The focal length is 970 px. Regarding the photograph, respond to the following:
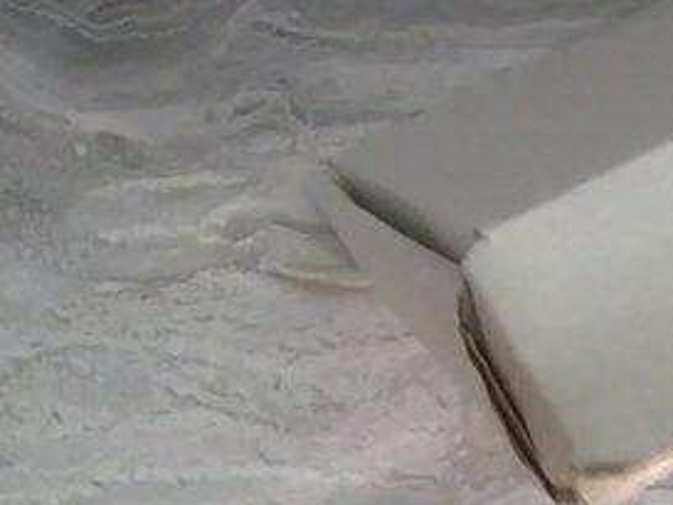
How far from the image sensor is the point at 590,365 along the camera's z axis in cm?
9.3

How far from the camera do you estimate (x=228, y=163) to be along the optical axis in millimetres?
220

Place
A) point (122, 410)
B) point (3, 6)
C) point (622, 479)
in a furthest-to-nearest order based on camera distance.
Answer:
point (122, 410) > point (3, 6) > point (622, 479)

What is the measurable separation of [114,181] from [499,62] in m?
0.090

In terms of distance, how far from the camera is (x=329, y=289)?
22.9cm

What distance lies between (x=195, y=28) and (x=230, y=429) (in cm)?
9.1

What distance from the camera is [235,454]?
233 millimetres

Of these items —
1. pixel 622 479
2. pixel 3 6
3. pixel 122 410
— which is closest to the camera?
pixel 622 479

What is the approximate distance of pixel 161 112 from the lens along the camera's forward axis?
8.50 inches

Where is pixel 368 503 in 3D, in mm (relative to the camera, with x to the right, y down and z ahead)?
(8, 61, 241)

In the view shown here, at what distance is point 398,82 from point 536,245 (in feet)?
0.436

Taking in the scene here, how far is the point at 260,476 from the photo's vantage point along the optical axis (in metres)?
0.235

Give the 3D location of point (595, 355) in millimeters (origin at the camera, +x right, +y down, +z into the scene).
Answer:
(25, 10, 93)

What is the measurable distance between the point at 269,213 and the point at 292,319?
0.025 meters

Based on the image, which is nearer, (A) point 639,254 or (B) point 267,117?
(A) point 639,254

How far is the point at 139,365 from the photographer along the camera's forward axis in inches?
8.91

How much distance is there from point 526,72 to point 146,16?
8.4cm

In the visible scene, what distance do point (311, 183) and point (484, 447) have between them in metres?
0.079

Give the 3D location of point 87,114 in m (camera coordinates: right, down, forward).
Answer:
(-0.051, -0.029, 0.214)

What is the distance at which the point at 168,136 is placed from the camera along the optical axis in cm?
21.7

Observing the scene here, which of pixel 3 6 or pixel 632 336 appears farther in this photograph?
pixel 3 6

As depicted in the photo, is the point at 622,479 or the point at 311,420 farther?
the point at 311,420

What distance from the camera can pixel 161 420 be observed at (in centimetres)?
22.9
